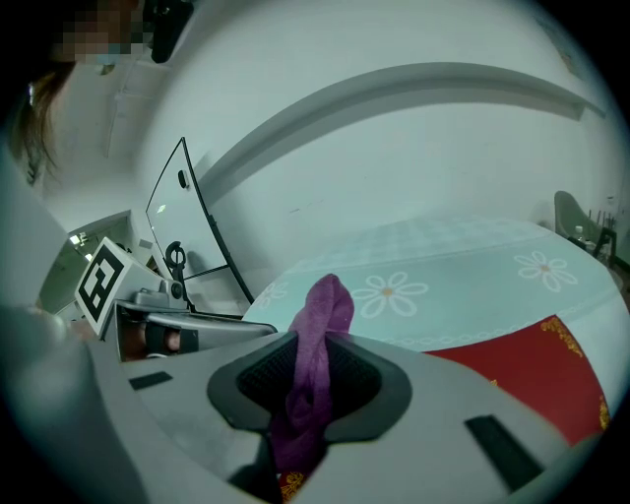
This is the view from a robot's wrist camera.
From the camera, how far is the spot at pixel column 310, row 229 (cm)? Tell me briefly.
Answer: The depth is 88.9 centimetres.
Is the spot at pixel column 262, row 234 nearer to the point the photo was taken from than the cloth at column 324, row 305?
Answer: No.
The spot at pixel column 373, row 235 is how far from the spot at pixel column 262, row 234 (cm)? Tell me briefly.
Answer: They're about 74.2 centimetres apart.
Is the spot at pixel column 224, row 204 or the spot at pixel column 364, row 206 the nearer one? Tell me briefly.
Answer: The spot at pixel column 364, row 206 sits closer.
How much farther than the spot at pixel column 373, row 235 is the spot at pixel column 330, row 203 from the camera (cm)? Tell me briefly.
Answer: The spot at pixel column 330, row 203 is farther by 14.5 centimetres.
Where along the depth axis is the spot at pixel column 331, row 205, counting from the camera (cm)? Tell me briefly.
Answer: Estimated at 79.3 centimetres.
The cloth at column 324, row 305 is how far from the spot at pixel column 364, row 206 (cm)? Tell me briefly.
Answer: Straight line: 74.8 centimetres.
